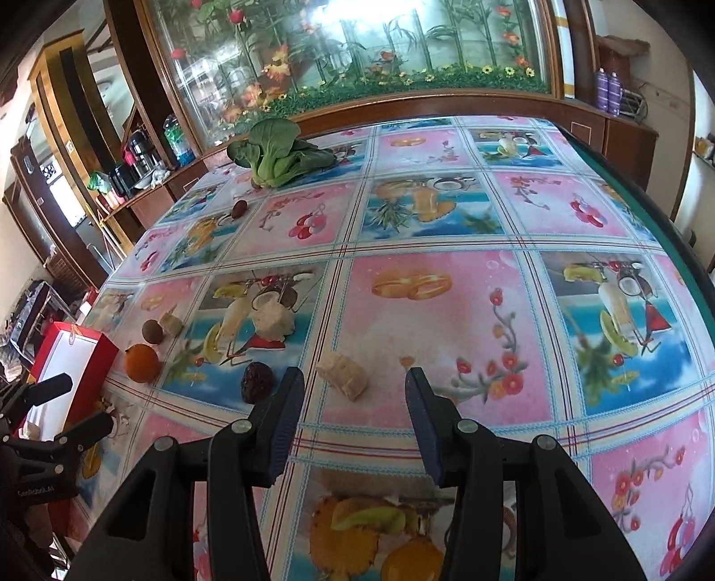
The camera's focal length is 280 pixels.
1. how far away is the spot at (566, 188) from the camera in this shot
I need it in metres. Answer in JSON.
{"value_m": 0.222}
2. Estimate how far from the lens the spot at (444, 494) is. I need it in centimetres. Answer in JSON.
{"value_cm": 9.8}
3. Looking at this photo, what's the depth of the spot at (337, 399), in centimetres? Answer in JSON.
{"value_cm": 14.4}
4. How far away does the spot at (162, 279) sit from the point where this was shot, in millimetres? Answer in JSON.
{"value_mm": 290}
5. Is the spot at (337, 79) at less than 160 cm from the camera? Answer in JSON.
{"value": true}
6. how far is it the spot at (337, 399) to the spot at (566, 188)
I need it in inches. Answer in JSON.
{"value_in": 12.5}
